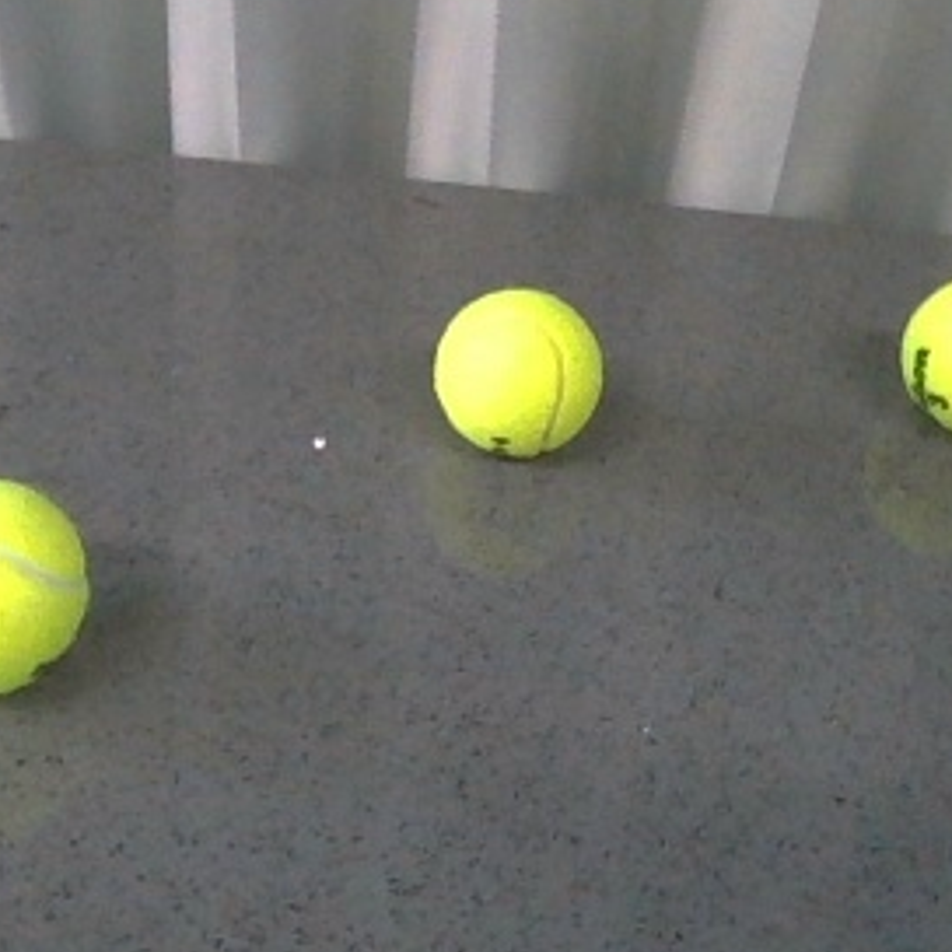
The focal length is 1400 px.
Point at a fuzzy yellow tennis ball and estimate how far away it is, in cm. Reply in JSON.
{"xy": [523, 358], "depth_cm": 53.6}
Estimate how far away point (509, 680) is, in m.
0.462
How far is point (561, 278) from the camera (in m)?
0.694
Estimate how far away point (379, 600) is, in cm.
49.2
